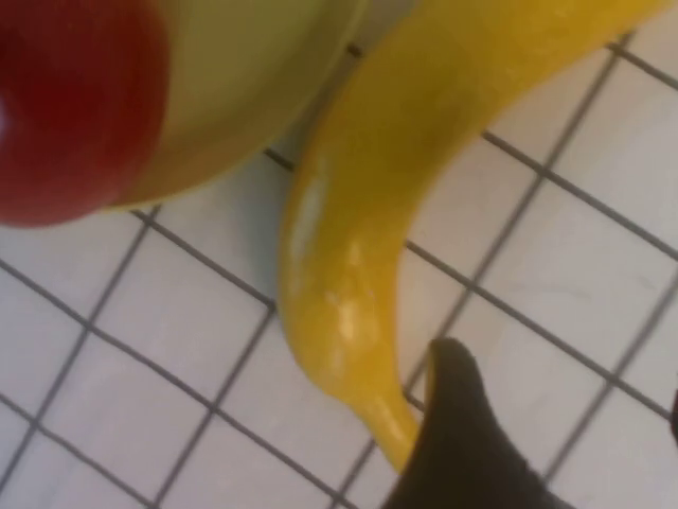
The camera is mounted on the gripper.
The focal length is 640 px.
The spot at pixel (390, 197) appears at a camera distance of 7 in.
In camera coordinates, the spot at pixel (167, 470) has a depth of 9 in.
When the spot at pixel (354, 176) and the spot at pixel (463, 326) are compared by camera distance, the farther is the spot at pixel (463, 326).
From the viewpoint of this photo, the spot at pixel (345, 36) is 8 in away.
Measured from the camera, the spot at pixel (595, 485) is 8 in away.
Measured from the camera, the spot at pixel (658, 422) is 8 in away.
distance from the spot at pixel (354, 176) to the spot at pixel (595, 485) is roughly 5 in
